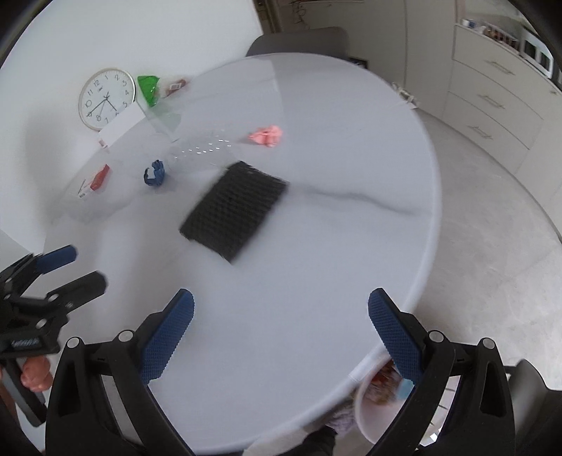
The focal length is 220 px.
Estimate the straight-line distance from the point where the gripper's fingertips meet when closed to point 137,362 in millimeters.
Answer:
92

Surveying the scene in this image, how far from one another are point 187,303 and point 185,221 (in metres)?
0.191

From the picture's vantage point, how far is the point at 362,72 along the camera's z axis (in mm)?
435

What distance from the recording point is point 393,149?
11.06 inches

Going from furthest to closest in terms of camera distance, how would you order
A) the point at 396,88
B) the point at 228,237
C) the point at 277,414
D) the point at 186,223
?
the point at 396,88 → the point at 186,223 → the point at 228,237 → the point at 277,414

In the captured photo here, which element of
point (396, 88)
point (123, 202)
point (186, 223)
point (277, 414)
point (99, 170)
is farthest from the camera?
point (396, 88)

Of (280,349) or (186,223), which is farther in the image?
(186,223)

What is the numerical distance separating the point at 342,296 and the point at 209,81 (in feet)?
2.616

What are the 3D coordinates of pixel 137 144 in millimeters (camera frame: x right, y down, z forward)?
(-421, -256, 500)

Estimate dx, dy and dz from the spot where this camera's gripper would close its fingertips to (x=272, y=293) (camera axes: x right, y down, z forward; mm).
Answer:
(-9, 29, 90)

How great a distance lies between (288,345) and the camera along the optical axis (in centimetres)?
19.0

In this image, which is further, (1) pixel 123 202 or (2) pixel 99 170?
(2) pixel 99 170

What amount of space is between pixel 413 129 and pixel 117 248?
1.861 ft

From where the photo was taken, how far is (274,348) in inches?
7.55

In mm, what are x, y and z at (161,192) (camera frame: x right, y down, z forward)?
(-216, -70, 346)

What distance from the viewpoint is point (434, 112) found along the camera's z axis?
127.8 cm

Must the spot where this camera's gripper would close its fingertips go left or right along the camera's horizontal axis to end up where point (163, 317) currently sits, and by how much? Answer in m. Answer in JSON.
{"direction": "left", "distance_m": 0.053}

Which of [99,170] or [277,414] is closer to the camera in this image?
[277,414]

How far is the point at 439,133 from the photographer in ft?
4.079

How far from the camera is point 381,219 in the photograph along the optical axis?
0.232 meters

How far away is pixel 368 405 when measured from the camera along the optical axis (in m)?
0.356

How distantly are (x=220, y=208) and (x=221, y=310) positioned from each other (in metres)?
0.126

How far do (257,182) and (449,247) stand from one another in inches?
42.94

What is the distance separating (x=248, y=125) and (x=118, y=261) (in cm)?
34.8

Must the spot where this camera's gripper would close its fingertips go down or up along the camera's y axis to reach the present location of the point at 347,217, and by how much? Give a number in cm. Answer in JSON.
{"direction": "up", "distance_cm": 5.2}

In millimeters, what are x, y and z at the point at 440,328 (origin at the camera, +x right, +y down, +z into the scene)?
(723, 443, 709)

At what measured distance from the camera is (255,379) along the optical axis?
178mm
